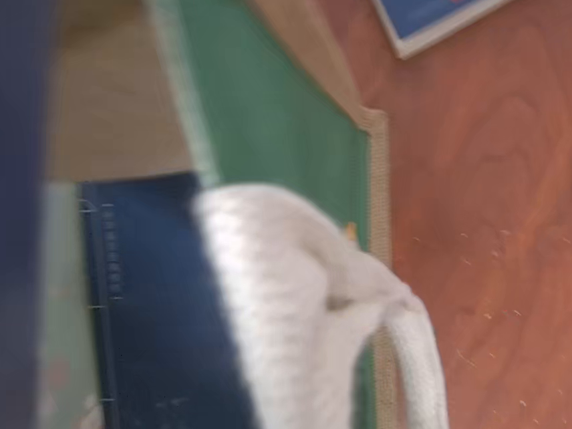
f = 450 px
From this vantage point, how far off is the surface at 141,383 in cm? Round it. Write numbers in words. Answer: twenty-six centimetres
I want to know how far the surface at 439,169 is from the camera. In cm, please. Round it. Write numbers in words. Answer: twenty-seven centimetres
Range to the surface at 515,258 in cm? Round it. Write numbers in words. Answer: twenty-five centimetres
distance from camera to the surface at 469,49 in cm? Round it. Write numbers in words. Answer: twenty-six centimetres
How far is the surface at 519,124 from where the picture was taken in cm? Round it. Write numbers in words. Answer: twenty-five centimetres
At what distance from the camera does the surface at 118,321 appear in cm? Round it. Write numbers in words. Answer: twenty-six centimetres
